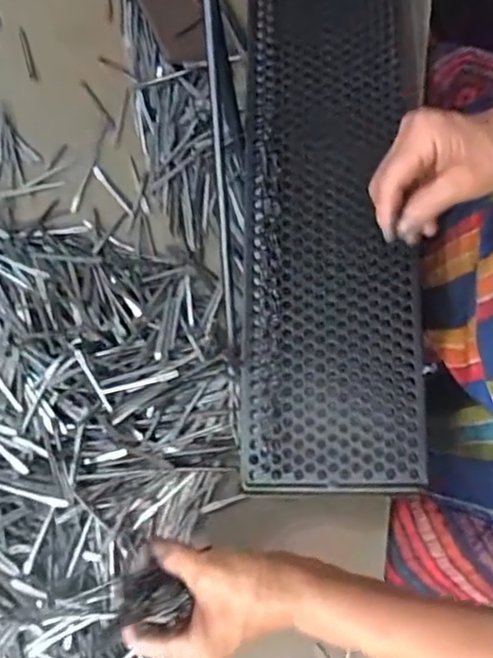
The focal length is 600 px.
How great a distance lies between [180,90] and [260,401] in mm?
328

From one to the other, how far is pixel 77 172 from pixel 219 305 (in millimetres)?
212

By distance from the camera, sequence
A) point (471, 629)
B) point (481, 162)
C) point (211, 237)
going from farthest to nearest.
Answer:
point (211, 237), point (481, 162), point (471, 629)

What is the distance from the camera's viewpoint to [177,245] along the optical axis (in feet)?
1.916

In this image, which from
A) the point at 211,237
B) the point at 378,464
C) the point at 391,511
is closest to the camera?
the point at 378,464

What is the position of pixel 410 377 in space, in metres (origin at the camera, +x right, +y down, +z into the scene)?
(0.129, 0.038, 0.462)

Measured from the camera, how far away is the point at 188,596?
40.4 centimetres

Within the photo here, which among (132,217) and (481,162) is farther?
(132,217)

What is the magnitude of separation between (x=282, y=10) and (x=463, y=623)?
1.705 feet

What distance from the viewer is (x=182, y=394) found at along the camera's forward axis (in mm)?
532

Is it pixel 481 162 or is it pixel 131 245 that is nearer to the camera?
pixel 481 162

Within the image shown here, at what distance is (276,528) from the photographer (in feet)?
1.707

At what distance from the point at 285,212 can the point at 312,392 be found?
0.496 feet

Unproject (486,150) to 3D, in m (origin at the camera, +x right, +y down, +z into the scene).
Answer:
(0.158, -0.116, 0.387)

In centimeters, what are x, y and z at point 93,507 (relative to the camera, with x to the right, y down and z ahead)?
(-12.8, 15.2, 51.5)

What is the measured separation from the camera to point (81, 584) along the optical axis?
50.1 centimetres

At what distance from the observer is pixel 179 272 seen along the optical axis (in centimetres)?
56.9

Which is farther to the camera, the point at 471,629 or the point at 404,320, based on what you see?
the point at 404,320

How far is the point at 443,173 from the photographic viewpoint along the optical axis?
40.0 cm

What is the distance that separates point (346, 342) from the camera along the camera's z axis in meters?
0.475

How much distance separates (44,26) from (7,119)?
10.6cm

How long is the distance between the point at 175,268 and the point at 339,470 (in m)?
0.245

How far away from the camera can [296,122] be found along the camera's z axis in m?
0.520
